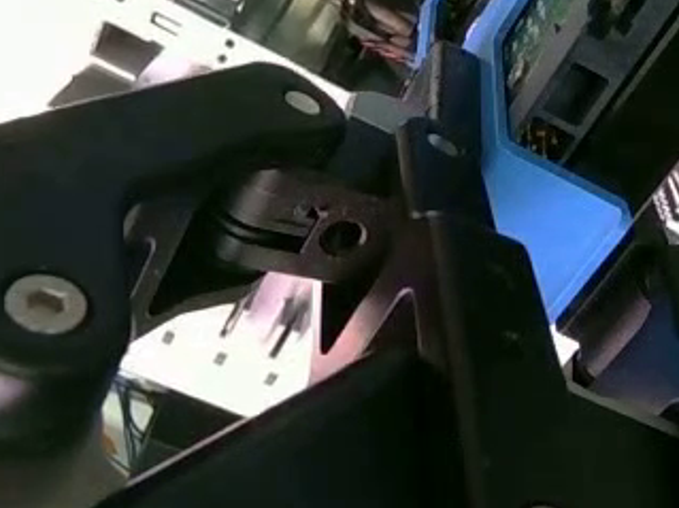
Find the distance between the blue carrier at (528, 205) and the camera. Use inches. 5.0 inches
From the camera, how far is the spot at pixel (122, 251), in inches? 3.2 inches
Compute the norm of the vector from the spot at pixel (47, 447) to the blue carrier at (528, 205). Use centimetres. 7.7 centimetres
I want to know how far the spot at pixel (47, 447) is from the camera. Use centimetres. 7.3 centimetres
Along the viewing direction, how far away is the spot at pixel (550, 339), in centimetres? 8.6 centimetres
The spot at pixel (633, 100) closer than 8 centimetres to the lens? No
